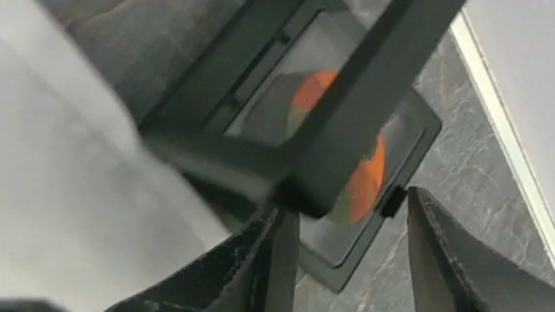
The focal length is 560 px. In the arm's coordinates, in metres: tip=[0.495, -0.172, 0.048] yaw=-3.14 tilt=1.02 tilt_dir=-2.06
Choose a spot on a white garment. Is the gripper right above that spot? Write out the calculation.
White garment: at (39, 198)
Spot straight below the gripper: (292, 188)
Offset right in the image ≈ -0.071 m
Offset up in the image ≈ 0.004 m
Image right, in the arm's axes = (cos(yaw), sin(yaw)) = (cos(-3.14), sin(-3.14)) = (-1.000, -0.002)
Image up, in the arm's axes = (-sin(yaw), cos(yaw)) = (0.002, -1.000)
Move = offset right * image right + offset up * image up = -0.071 * (-1.000, -0.002) + 0.004 * (0.002, -1.000) = (0.071, -0.004) m
New position = tip + move = (0.495, -0.172) + (0.071, -0.004) = (0.566, -0.176) m
Distance to move = sqrt(0.071^2 + (-0.004)^2) = 0.071 m
Lined up (within 0.02 m)? 0.071 >= 0.02, so no
